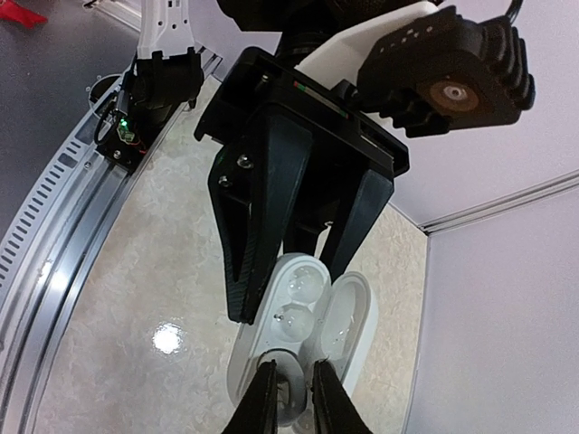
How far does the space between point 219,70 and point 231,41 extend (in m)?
0.064

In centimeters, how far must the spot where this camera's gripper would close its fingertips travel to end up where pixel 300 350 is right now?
1.2

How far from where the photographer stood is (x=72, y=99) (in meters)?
0.370

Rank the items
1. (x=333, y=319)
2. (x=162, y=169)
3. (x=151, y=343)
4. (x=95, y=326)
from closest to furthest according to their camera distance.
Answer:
(x=333, y=319)
(x=95, y=326)
(x=151, y=343)
(x=162, y=169)

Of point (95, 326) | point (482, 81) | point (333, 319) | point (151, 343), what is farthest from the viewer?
point (151, 343)

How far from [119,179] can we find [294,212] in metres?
0.340

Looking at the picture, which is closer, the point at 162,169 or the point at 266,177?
the point at 266,177

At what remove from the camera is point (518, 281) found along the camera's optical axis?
565 millimetres

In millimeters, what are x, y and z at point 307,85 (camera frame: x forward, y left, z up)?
(124, -7, 56)

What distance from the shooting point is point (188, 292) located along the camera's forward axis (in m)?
0.411

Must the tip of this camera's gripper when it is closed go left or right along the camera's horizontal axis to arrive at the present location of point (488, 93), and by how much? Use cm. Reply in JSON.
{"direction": "right", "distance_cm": 5.3}

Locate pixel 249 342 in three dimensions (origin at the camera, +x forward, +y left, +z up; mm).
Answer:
(101, 14, -44)

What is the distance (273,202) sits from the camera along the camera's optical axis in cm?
10.8

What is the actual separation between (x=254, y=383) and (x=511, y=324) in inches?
27.57

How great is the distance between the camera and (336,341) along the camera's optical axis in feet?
0.337

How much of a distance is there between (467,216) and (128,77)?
83.9 cm

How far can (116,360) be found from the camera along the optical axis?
1.061ft

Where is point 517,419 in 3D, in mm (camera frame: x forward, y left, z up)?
(406, -453, -407)

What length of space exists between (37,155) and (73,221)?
11.5 centimetres

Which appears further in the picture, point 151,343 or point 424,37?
point 151,343

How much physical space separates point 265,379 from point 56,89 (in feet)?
1.681

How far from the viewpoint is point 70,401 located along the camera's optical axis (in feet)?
0.877

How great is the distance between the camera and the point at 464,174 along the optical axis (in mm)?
659

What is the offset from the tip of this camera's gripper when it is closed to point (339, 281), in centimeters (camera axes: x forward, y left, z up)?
(1.9, -1.7, 2.8)

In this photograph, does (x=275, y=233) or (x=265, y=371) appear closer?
(x=265, y=371)

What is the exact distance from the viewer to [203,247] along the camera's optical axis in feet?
1.458

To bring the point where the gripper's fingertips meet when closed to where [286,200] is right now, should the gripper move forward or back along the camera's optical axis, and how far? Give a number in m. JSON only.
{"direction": "forward", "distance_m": 0.017}
